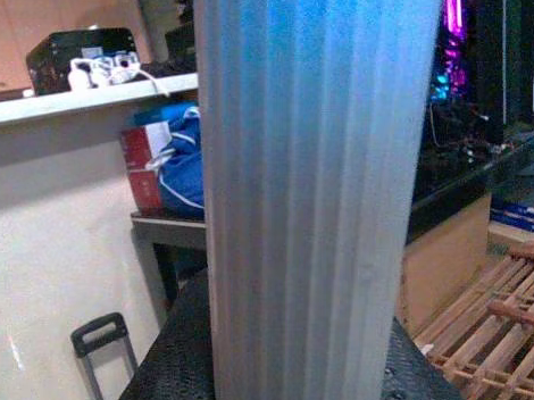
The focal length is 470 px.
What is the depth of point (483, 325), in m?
0.815
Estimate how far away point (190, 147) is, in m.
1.065
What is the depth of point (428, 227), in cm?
88.4
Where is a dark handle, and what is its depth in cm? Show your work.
Position in the image: (83, 349)
Edges: (74, 346), (123, 320)
Size in the image = √((123 − 74)² + (346 − 320)²) = 55 px
Real size ≈ 14.1 cm
Distance from the camera = focal length × real size / size in the image = 470 × 14.1 / 55 = 120.5 cm
